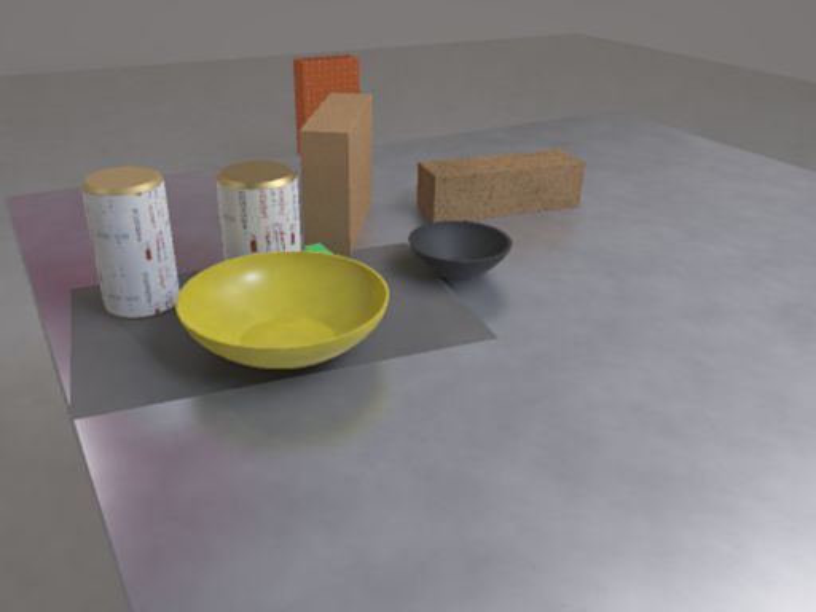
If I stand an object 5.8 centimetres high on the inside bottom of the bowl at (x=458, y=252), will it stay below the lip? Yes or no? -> no
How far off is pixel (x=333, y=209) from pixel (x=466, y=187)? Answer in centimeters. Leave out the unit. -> 18.2
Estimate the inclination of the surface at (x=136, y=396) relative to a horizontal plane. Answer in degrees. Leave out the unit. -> 0
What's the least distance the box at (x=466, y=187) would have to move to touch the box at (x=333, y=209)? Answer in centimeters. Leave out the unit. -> 5.7
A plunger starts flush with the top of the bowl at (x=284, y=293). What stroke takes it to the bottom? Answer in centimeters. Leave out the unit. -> 4.5
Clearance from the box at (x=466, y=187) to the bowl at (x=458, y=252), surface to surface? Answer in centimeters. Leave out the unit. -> 7.5
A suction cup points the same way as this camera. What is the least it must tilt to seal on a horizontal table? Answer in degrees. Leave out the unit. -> 62
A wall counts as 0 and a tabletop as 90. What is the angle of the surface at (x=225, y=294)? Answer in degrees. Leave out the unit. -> 44
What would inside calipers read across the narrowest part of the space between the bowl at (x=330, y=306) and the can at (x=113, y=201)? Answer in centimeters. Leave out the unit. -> 3.7
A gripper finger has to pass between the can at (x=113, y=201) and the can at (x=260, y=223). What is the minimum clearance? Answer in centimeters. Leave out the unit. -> 4.8
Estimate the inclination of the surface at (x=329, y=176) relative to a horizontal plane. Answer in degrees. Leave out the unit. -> 90
